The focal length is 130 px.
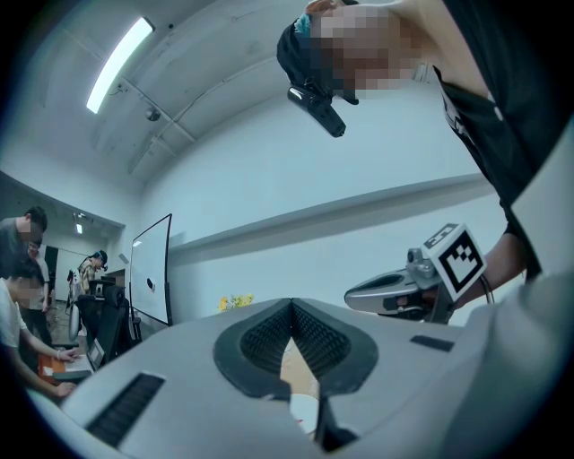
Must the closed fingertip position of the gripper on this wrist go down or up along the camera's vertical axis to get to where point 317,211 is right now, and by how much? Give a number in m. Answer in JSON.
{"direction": "up", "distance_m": 0.170}

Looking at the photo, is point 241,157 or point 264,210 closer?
point 264,210

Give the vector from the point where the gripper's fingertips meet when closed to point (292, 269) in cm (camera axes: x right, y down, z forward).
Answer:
(2.3, 19.6, 73.2)

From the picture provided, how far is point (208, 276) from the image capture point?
1.059 m

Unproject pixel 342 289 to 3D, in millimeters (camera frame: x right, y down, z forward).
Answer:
(314, 341, 718)

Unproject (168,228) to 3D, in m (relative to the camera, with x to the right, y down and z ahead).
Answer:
(-1.010, -0.019, 0.923)

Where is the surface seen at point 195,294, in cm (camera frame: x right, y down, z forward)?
(-87.2, 61.0, 106.9)

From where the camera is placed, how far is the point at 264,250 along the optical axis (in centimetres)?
93.8

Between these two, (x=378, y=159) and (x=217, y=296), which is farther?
(x=217, y=296)

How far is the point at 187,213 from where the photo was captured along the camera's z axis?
1.118 meters

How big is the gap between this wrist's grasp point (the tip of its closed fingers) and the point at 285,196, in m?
0.752

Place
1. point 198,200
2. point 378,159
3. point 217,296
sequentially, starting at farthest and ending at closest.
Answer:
point 198,200 > point 217,296 > point 378,159

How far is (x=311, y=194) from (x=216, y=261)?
93.3 centimetres

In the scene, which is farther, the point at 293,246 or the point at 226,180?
the point at 226,180

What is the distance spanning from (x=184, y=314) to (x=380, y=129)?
2.411 metres

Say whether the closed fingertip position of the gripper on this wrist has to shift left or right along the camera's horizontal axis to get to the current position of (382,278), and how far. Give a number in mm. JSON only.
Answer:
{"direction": "right", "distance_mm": 143}

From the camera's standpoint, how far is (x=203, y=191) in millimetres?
1118

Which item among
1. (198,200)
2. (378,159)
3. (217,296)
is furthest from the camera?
(198,200)

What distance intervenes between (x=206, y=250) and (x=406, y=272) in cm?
134.2

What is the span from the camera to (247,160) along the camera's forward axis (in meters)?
1.021

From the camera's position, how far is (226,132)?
4.236ft

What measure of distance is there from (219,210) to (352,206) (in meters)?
0.949

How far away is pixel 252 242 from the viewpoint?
983 millimetres

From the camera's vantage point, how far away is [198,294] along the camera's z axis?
1059 millimetres

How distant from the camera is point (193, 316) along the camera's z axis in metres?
1.035

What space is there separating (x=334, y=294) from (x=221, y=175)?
1.277 m

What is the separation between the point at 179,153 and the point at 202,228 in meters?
1.711
